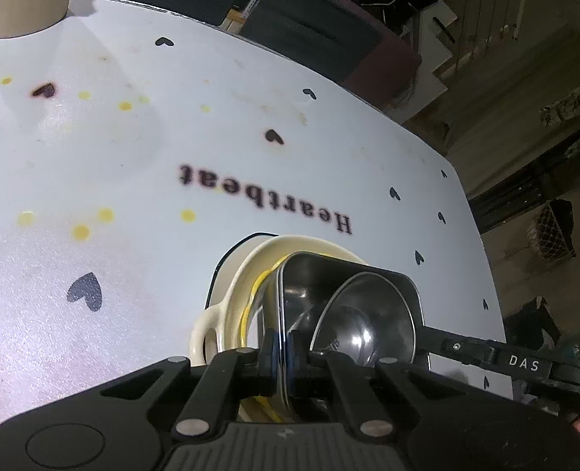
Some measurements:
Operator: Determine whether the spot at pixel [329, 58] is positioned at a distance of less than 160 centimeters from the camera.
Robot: Yes.
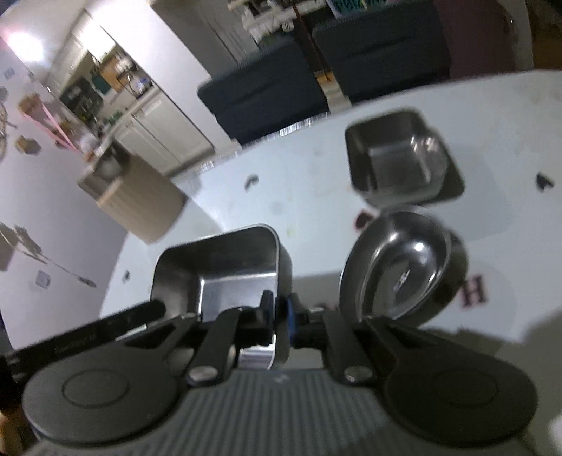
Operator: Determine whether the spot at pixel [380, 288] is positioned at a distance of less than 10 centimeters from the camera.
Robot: No.
